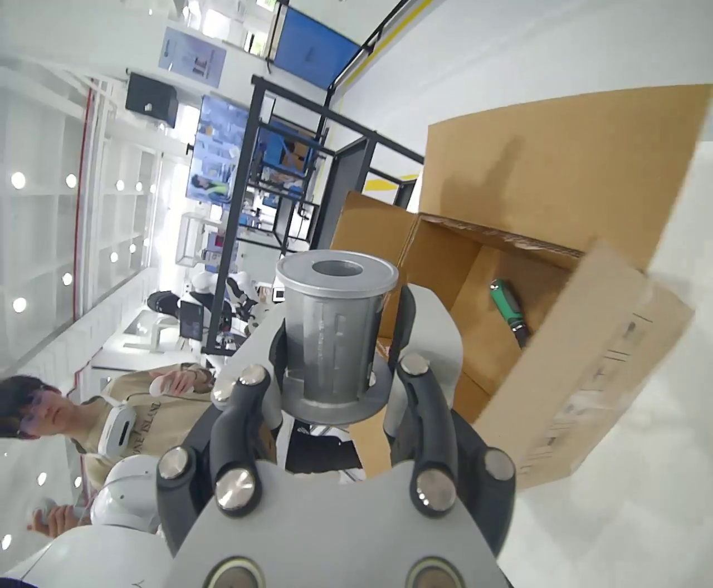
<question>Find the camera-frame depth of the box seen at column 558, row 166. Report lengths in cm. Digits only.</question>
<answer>21.3</answer>
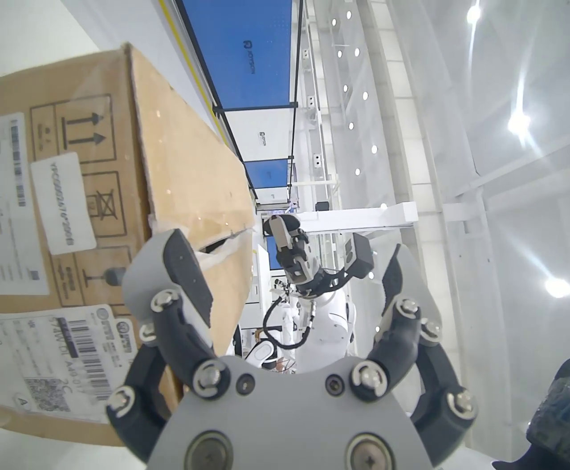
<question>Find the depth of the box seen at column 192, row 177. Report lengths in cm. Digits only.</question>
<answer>15.2</answer>
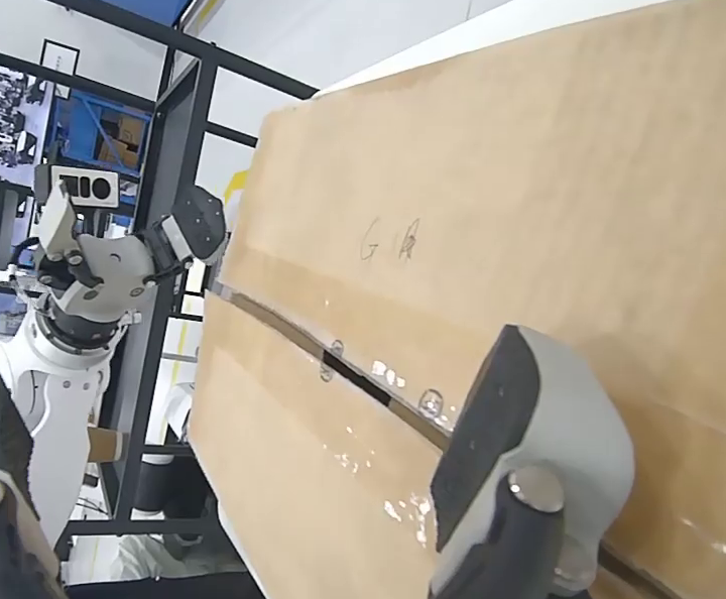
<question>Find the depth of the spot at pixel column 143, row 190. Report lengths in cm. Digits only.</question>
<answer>98.8</answer>
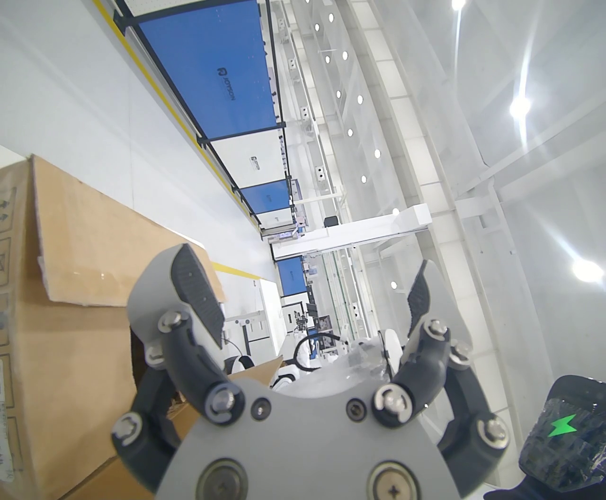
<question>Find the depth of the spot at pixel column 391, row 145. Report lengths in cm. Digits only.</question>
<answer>590.9</answer>
